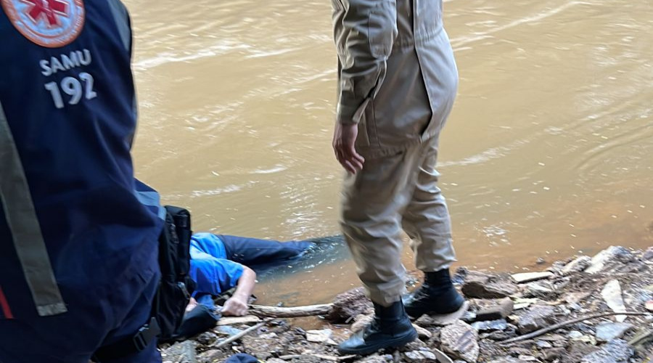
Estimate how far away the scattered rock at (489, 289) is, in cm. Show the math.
Endpoints: (461, 288), (516, 291)
Actual size ≈ 26.3 cm
Apparent size = √((516 - 461)² + (291 - 288)²) = 55 px
Focal length ≈ 730 px
Depth = focal length · actual size / apparent size = 730 · 26.3 / 55 = 349.1 cm
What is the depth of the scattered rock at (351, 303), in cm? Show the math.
Endpoints: (325, 318), (367, 297)
Actual size ≈ 23.4 cm
Apparent size = √((367 - 325)² + (318 - 297)²) = 47 px
Depth = focal length · actual size / apparent size = 730 · 23.4 / 47 = 363.4 cm
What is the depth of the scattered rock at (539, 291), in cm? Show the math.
Endpoints: (521, 290), (558, 294)
Actual size ≈ 18.2 cm
Apparent size = √((558 - 521)² + (294 - 290)²) = 37 px
Depth = focal length · actual size / apparent size = 730 · 18.2 / 37 = 359.1 cm
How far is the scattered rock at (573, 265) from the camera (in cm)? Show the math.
Endpoints: (560, 274), (591, 257)
Actual size ≈ 18.6 cm
Apparent size = √((591 - 560)² + (274 - 257)²) = 35 px
Depth = focal length · actual size / apparent size = 730 · 18.6 / 35 = 387.9 cm
